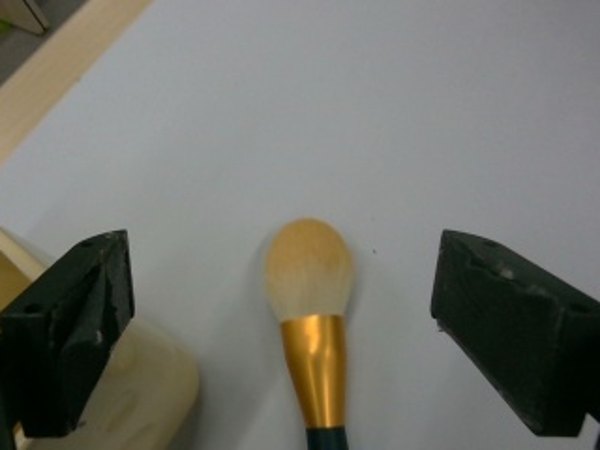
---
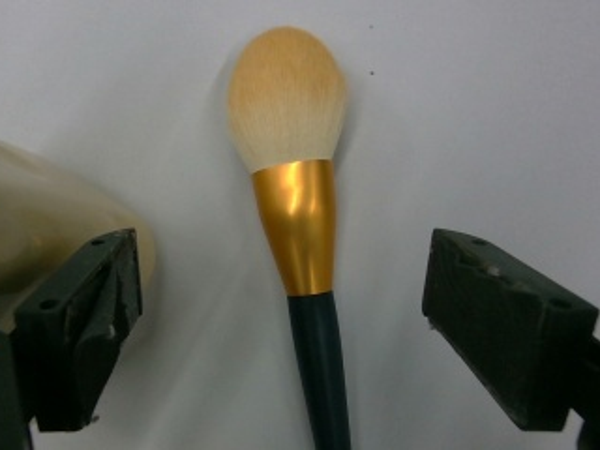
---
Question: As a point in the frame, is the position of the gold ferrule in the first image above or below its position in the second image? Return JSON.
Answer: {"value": "below"}

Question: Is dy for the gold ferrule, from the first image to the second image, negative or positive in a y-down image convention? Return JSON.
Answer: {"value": "negative"}

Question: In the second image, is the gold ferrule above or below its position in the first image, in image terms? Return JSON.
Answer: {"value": "above"}

